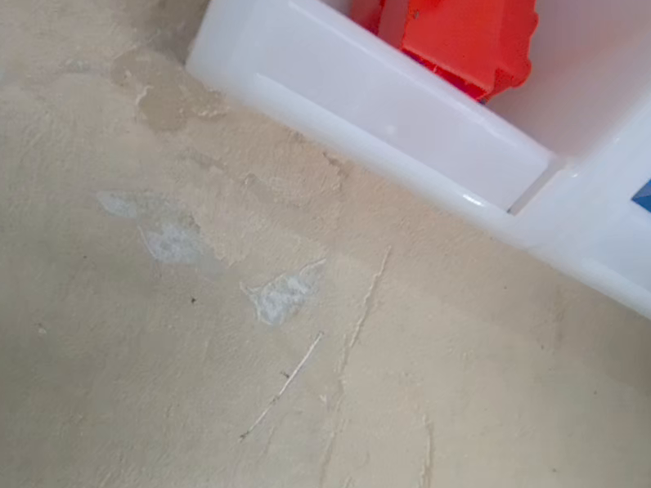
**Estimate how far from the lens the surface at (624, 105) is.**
About 163 millimetres

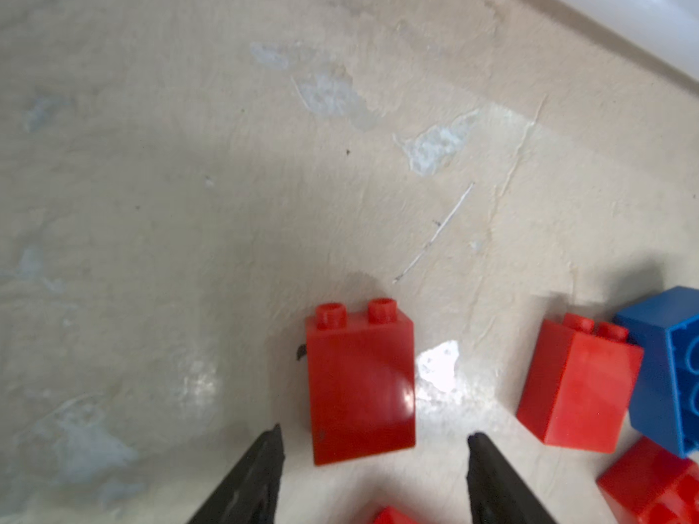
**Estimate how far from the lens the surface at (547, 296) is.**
About 122 millimetres

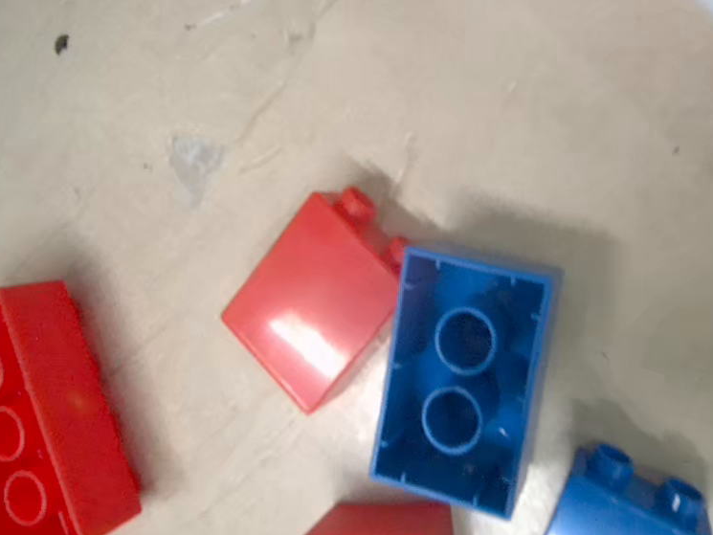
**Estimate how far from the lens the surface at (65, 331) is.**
About 195 millimetres

